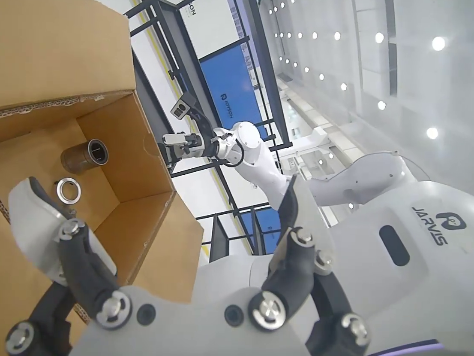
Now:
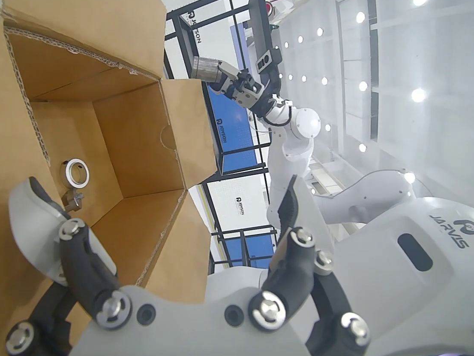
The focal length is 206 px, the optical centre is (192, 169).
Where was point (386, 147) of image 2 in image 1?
[407, 103]
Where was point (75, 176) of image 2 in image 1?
[67, 194]
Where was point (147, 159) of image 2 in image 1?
[135, 167]
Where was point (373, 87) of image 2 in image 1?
[391, 38]
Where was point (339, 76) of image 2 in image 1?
[352, 29]
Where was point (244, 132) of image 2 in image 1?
[251, 105]
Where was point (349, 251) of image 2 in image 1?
[334, 239]
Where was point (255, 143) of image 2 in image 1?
[263, 116]
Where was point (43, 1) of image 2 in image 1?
out of view
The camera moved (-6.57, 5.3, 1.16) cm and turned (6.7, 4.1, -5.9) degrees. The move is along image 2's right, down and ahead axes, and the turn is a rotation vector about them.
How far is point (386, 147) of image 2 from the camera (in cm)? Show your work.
In image 1: (407, 103)
Lens distortion: too large to triangulate
Depth: about 386.7 cm
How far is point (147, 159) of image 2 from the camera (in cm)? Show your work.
In image 1: (135, 167)
Lens distortion: small
Without the rotation = (135, 167) rotated by (-6.7, -4.1, 5.9) degrees = (118, 185)
Parallax in x = 118 - 147 = -29 px
Pixels from centre = 118 - 192 = -74 px
Depth = (focal length * move right - pixels from centre * move ahead) / parallax = (206 * (-6.57) - (-74) * 1.16) / (-29) = (-1353.42 - (-85.84)) / (-29) = -1267.58 / (-29) = 43.7 cm
